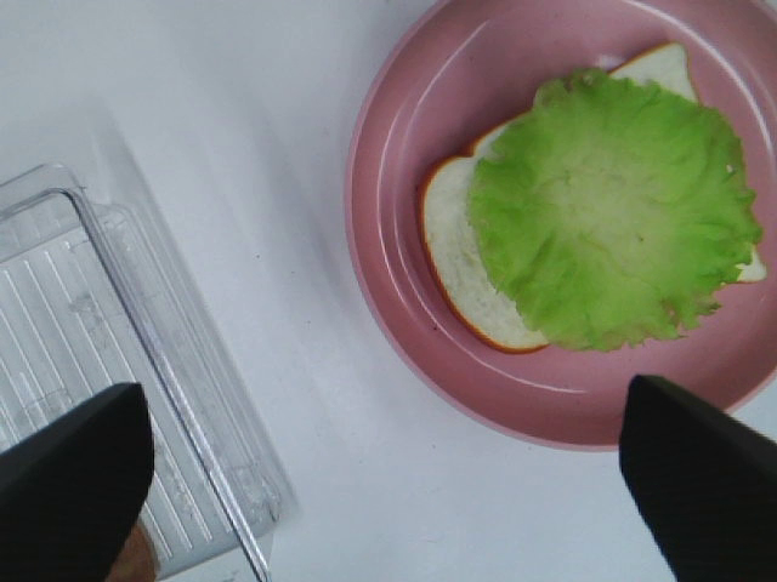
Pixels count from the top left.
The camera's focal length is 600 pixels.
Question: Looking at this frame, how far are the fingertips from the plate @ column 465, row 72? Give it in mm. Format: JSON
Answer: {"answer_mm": 193}

